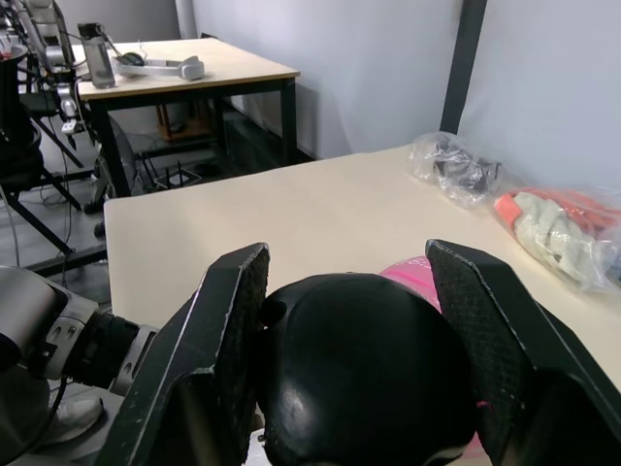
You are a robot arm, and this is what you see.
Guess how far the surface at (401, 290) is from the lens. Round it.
0.08 m.

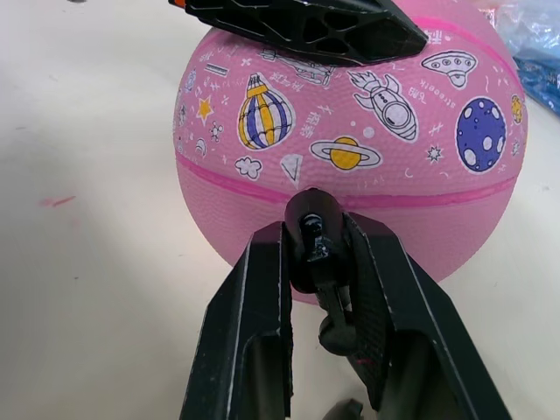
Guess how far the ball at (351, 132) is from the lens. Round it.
0.10 m.

